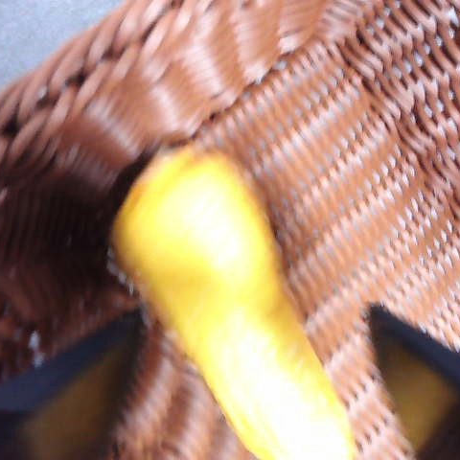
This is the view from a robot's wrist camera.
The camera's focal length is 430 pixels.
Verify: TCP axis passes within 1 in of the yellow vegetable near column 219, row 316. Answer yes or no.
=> no
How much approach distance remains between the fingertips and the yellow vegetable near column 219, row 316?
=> About 3 in, forward only.
